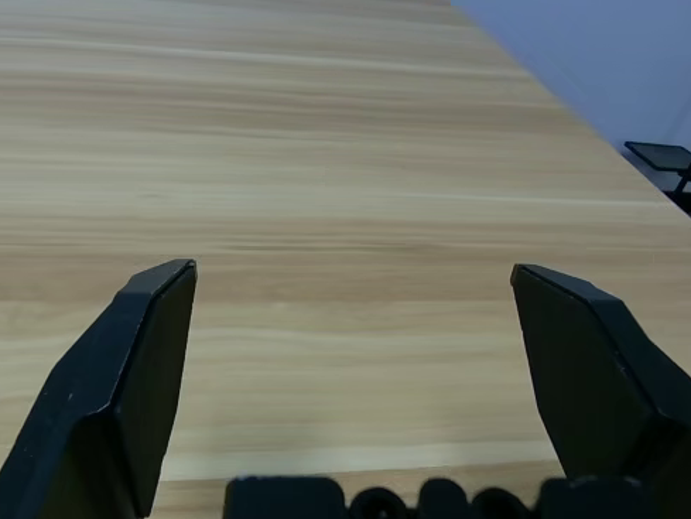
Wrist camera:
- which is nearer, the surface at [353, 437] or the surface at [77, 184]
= surface at [353, 437]
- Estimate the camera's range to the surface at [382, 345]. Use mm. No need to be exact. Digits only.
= 228
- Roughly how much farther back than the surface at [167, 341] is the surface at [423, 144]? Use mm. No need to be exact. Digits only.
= 268
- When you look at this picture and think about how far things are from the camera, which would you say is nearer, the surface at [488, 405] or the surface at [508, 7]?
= surface at [488, 405]
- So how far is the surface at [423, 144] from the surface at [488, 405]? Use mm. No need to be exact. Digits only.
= 200
